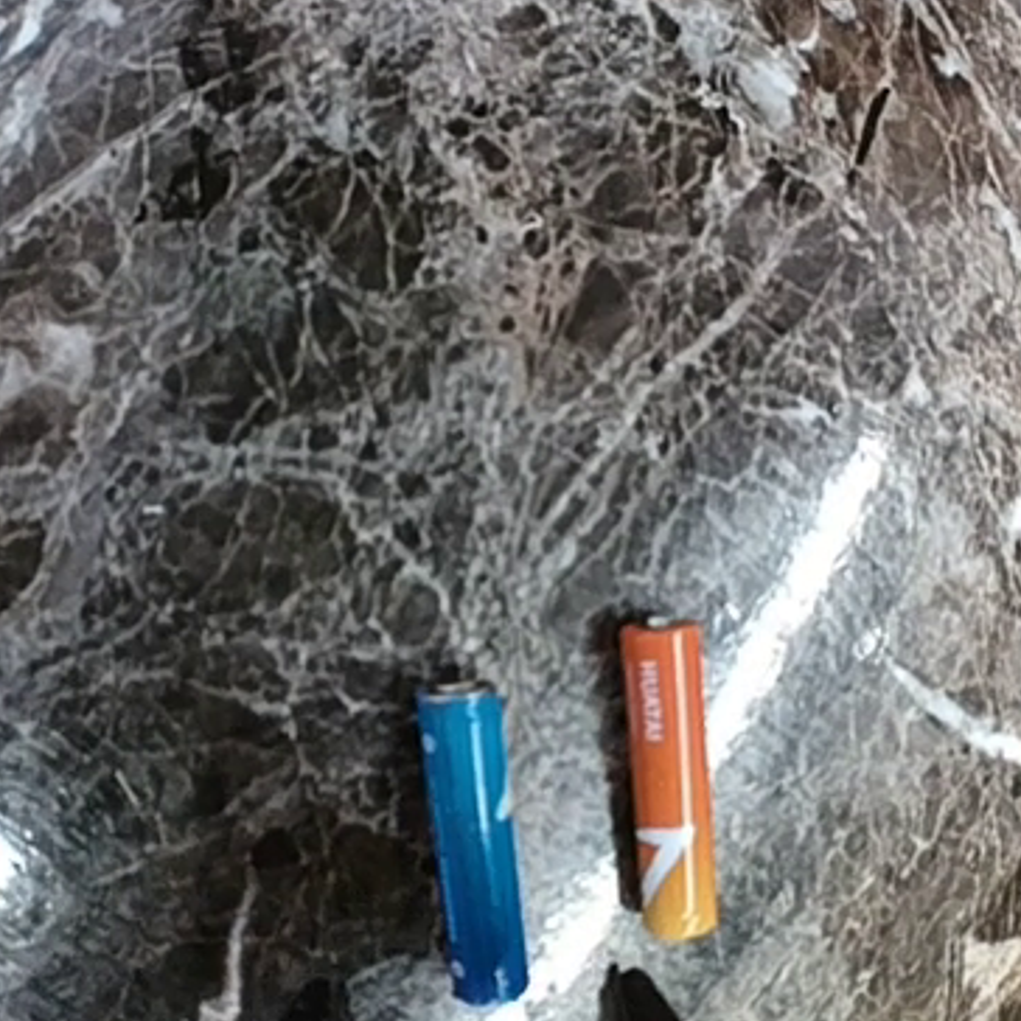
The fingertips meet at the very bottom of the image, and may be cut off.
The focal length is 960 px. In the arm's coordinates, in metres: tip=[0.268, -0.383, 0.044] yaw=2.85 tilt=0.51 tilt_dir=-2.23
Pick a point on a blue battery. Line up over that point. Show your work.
Blue battery: at (458, 713)
Spot straight below the gripper: (446, 945)
Offset right in the image ≈ 0.002 m
Offset up in the image ≈ 0.030 m
Image right, in the arm's axes = (cos(yaw), sin(yaw)) = (cos(2.85), sin(2.85)) = (-0.958, 0.287)
Image up, in the arm's axes = (-sin(yaw), cos(yaw)) = (-0.287, -0.958)
Move = offset right × image right + offset up × image up = 0.002 × (-0.958, 0.287) + 0.030 × (-0.287, -0.958) = (-0.011, -0.028) m
New position = tip + move = (0.268, -0.383) + (-0.011, -0.028) = (0.257, -0.411) m
Distance to move = √((-0.011)² + (-0.028)²) = 0.030 m
Lined up before moving (within 0.02 m)? 0.030 ≥ 0.02, so no
